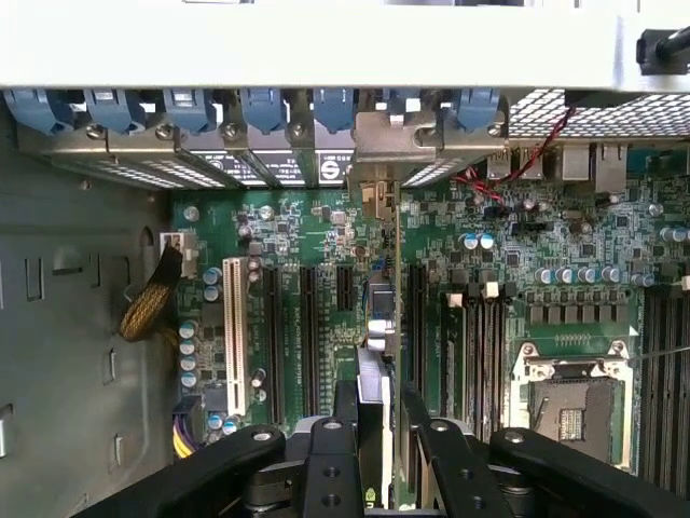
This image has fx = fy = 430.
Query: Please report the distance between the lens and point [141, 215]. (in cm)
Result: 21.3 cm.
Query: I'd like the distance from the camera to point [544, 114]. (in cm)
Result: 16.3 cm.
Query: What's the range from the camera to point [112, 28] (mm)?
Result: 84 mm.
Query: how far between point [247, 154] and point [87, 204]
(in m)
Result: 0.073 m.
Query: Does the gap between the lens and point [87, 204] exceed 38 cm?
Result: No.
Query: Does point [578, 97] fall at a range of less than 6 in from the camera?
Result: Yes.
